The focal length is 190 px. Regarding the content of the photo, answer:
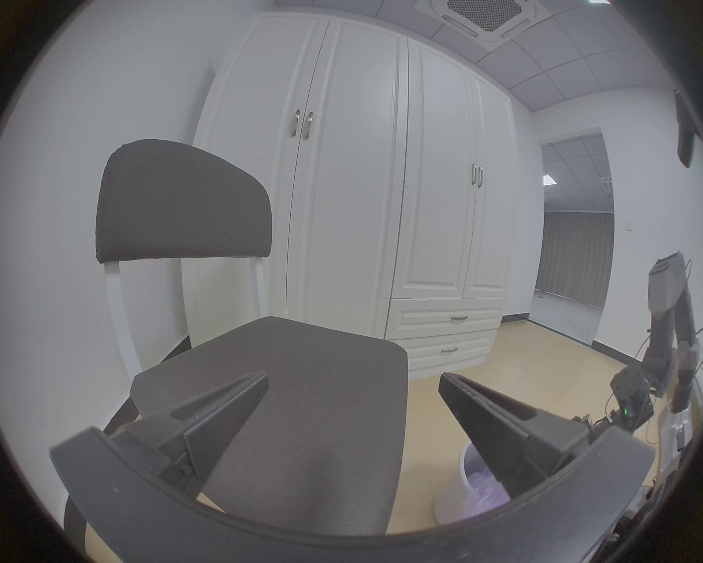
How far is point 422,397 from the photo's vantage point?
766 millimetres

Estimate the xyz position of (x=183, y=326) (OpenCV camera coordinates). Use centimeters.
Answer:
(-87.0, 22.8, 77.0)

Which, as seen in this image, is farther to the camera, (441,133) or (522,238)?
(522,238)

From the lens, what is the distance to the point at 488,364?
40.22 inches

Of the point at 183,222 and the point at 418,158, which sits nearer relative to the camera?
the point at 183,222

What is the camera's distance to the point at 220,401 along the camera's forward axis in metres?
0.056

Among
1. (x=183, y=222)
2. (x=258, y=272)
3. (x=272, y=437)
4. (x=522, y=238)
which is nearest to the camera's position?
(x=272, y=437)

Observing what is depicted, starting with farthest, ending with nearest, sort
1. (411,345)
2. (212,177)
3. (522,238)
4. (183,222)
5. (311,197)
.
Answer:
1. (522,238)
2. (411,345)
3. (311,197)
4. (212,177)
5. (183,222)

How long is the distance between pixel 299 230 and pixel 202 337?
557mm

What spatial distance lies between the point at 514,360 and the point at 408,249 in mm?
1214

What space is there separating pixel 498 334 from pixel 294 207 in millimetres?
1967

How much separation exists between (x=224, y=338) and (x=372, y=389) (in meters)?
0.294

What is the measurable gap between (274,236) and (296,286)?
18.9cm

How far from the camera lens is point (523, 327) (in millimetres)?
1674

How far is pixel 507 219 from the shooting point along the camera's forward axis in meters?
0.830

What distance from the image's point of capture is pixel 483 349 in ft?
3.222

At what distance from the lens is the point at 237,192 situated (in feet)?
1.143

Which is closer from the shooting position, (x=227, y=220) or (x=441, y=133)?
(x=227, y=220)

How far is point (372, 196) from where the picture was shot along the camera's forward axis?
0.647 m

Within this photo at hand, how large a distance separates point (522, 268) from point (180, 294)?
2980 mm

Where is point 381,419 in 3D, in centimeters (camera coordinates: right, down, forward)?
(3.6, 16.1, 19.2)

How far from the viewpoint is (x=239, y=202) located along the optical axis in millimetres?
359

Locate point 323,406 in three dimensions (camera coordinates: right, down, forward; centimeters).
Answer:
(-3.4, 15.1, 20.5)
